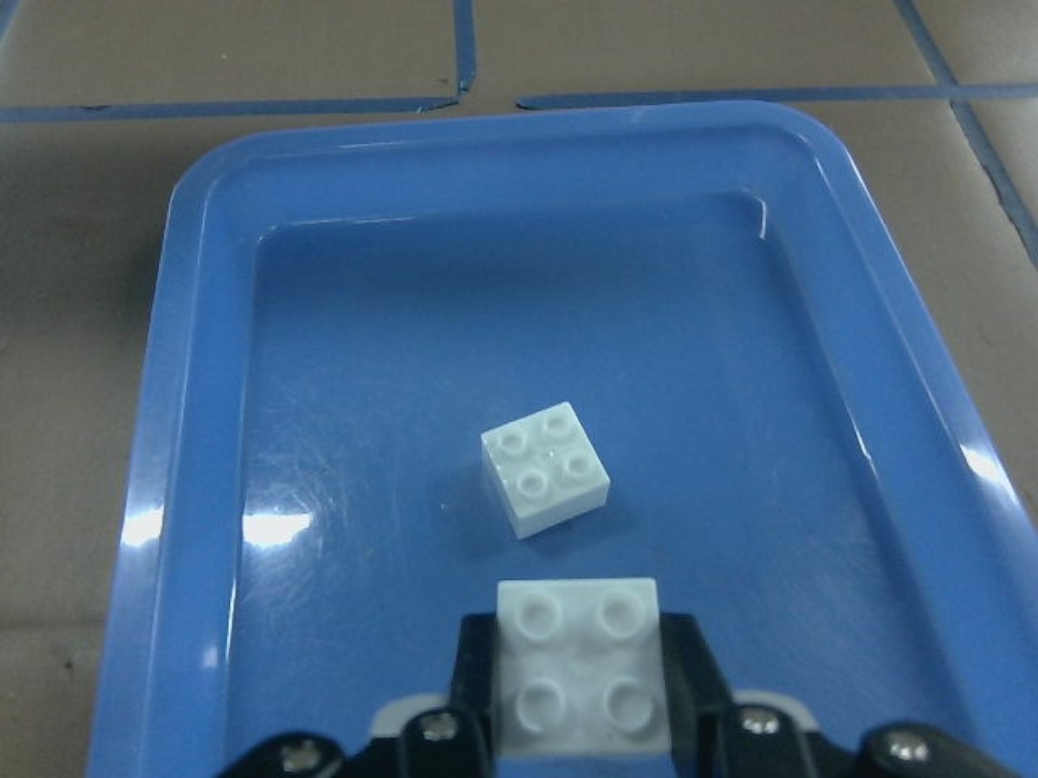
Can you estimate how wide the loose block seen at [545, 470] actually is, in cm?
around 3.3 centimeters
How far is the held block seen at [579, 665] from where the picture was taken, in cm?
around 14.0 centimeters
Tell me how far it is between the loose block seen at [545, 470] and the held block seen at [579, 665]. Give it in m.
around 0.100 meters
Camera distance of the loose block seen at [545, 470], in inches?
around 9.3 inches
